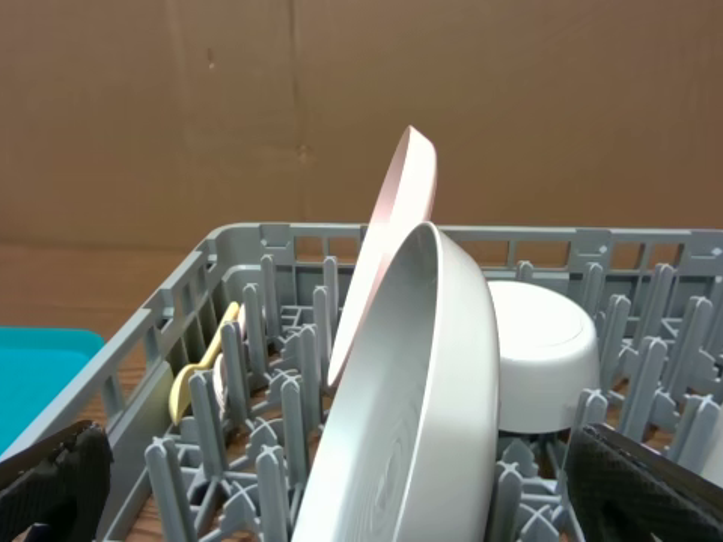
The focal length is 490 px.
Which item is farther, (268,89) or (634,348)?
(268,89)

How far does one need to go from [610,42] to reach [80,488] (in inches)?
23.46

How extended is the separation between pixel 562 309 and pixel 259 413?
0.730 ft

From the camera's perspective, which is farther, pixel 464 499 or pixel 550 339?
pixel 550 339

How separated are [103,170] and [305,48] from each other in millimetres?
320

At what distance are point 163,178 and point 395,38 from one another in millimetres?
341

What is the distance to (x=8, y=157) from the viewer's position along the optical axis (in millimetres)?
646

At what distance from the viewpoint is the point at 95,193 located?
0.653m

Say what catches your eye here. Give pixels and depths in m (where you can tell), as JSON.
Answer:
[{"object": "upright grey plate", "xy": [417, 393]}, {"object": "brown cardboard wall", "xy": [311, 104], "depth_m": 0.571}]

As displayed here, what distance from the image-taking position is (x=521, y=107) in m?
0.549

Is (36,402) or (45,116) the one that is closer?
(36,402)

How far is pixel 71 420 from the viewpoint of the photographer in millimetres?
236

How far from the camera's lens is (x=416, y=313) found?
8.73 inches

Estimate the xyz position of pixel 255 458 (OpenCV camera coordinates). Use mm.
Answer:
(-69, 122, 315)

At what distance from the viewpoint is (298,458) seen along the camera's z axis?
11.03 inches

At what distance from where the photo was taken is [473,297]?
13.1 cm

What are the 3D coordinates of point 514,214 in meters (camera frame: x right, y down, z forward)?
(0.184, -0.068, 0.600)

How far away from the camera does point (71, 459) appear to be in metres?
0.080
